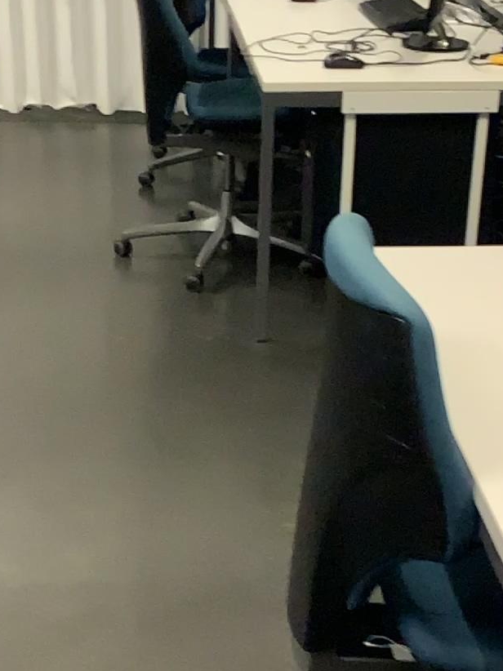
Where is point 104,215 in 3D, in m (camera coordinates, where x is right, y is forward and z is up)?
(-0.52, 4.62, 0.43)

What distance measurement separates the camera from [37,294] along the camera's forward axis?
3.93 m

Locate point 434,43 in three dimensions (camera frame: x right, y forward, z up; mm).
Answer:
(548, 3932, 874)

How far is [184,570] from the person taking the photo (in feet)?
8.54

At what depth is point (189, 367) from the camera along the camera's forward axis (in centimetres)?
349

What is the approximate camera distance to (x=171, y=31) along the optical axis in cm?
394

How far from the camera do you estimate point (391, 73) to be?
3492 millimetres

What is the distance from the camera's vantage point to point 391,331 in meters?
1.49

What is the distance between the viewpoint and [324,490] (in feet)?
5.36

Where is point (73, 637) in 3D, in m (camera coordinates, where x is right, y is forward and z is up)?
(-0.33, 2.39, -0.56)

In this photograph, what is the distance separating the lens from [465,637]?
1662 mm

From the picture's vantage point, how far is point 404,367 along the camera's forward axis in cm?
148
